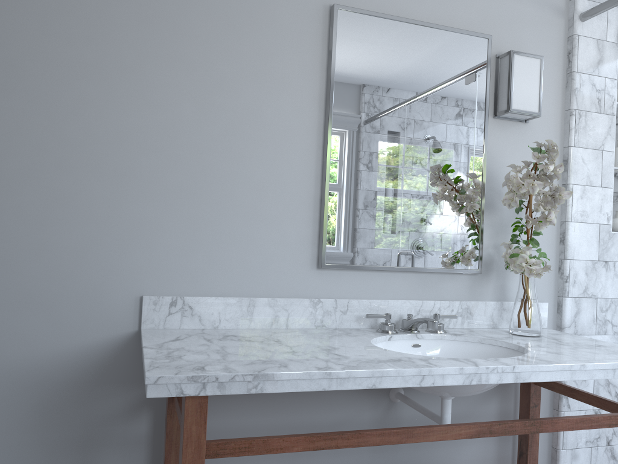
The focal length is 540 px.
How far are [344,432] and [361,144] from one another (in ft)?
3.47

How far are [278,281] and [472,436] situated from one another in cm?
82

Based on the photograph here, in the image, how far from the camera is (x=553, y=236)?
7.61ft

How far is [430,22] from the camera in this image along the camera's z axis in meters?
2.14

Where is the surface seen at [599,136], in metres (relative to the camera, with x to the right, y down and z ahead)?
(2.87, -0.94, 5.28)

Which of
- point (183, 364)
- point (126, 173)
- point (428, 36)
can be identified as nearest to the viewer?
point (183, 364)

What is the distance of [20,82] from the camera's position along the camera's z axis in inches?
66.0

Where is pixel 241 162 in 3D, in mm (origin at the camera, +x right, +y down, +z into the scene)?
(-238, -247, 1894)

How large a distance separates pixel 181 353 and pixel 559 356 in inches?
44.9

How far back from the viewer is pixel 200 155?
6.07ft

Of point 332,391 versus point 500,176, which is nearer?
point 332,391

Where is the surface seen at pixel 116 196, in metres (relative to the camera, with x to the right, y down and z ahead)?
(-0.63, -0.12, 1.76)

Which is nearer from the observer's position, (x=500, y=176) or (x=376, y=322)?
(x=376, y=322)

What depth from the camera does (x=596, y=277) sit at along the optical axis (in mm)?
4701

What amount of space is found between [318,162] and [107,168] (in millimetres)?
736

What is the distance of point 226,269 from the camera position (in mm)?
1874

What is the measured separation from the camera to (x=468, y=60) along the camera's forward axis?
7.08 feet

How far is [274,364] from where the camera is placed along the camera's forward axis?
1.36m

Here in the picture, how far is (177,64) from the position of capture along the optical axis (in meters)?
1.83

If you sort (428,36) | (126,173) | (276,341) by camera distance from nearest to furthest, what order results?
1. (276,341)
2. (126,173)
3. (428,36)

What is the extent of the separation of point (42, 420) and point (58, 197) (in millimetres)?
708

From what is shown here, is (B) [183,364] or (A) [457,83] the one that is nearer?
(B) [183,364]

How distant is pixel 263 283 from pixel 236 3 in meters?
0.99
